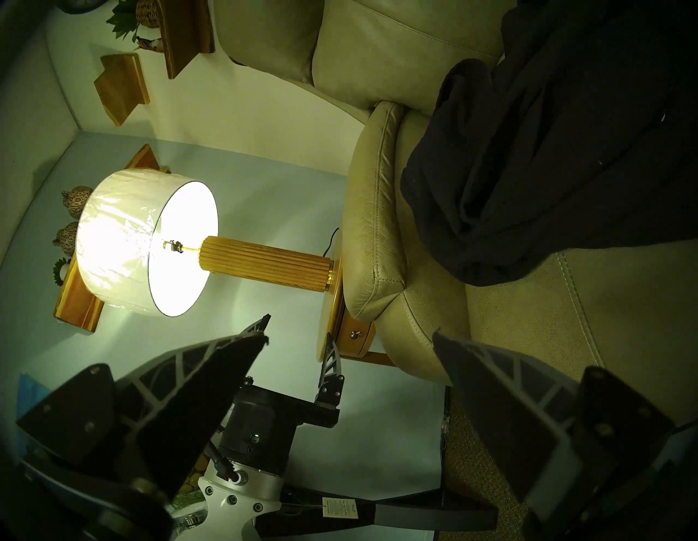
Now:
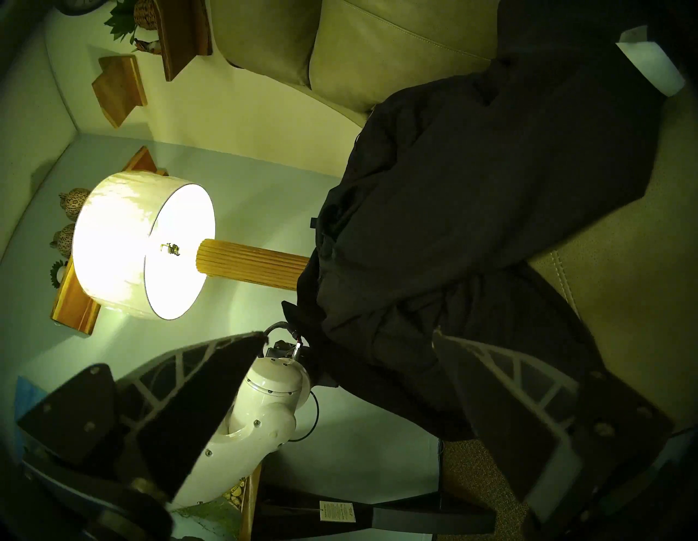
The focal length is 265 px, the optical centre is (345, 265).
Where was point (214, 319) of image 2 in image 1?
[217, 316]
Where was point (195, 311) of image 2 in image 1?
[198, 308]
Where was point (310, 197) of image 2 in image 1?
[312, 194]
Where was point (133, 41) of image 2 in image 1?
[135, 39]
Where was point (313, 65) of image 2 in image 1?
[316, 62]
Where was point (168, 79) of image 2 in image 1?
[170, 76]
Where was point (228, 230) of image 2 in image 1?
[231, 227]
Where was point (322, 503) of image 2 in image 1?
[325, 499]
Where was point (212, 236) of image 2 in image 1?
[215, 233]
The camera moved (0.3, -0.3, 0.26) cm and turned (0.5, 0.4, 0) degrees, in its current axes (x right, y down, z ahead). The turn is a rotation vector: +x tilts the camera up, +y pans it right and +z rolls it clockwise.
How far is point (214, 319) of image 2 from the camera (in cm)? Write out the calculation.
Match in image 1: (217, 316)
Lens distortion: small
Without the rotation = (217, 316) rotated by (-0.5, -0.4, 0) degrees = (214, 319)
Shift in x = 214 − 214 = 0 px, too small to triangulate
Depth by eye ≈ 111.1 cm
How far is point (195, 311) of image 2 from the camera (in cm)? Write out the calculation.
Match in image 1: (198, 308)
Lens distortion: small
Without the rotation = (198, 308) rotated by (-0.5, -0.4, 0) degrees = (195, 311)
Shift in x = 195 − 195 = 0 px, too small to triangulate
Depth by eye ≈ 110.9 cm
